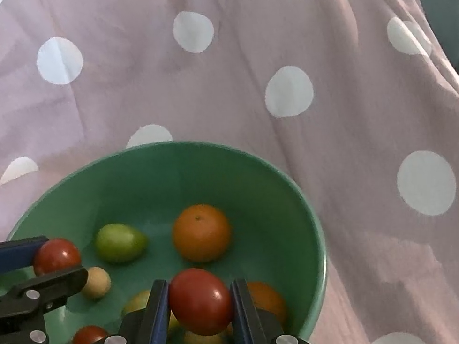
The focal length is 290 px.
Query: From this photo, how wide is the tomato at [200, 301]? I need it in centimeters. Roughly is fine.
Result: 2 centimeters.
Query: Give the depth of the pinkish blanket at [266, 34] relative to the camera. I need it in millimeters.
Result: 324 millimeters.
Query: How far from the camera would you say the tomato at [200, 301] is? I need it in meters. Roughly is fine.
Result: 0.10 meters.
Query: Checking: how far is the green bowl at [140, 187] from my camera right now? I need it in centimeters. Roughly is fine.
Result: 24 centimeters.
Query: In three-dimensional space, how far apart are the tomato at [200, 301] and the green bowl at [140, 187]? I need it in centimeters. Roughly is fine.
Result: 16 centimeters.
